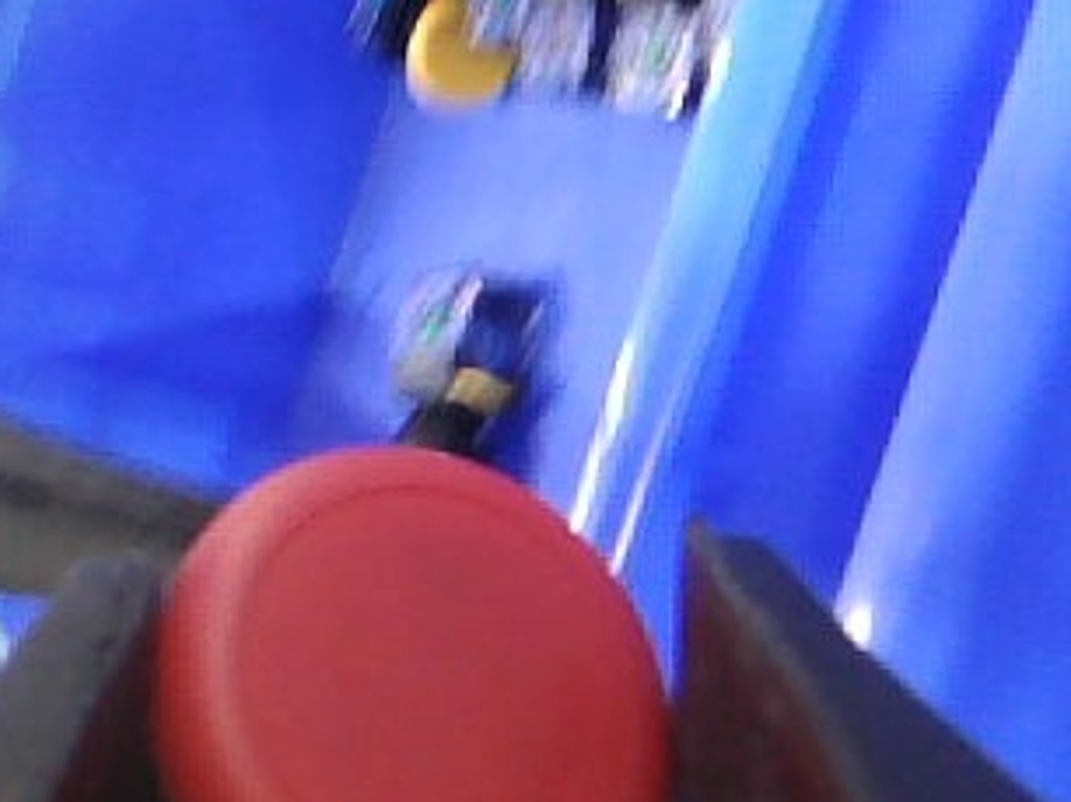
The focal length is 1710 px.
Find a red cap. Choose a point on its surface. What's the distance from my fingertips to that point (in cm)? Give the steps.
Where the fingertips would meet: at (422, 678), depth ≈ 11.7 cm
Red cap: at (411, 695), depth ≈ 10.8 cm
Ahead = object depth − fingertip depth = 10.8 − 11.7 = -0.9 cm
Right of the fingertips ≈ -0.1 cm
Down from the fingertips ≈ -0.2 cm
Total distance = √(ahead² + right² + down²) = √((-0.9)² + (-0.1)² + (-0.2)²) = 0.9 cm
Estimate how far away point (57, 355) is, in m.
0.600
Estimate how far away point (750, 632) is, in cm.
9.8
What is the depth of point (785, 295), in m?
0.208
